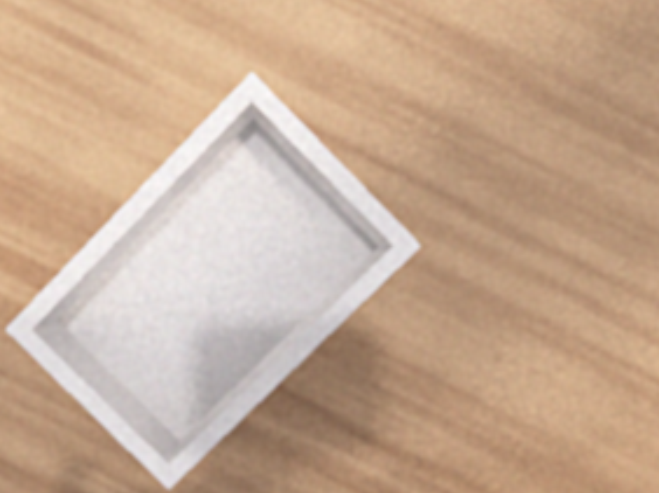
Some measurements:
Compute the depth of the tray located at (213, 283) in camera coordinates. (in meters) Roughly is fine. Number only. 0.19
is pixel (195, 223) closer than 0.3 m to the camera Yes.
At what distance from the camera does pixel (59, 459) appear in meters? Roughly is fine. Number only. 0.19
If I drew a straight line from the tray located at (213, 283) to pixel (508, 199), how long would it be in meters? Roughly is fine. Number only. 0.09
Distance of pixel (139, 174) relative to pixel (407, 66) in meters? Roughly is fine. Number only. 0.08
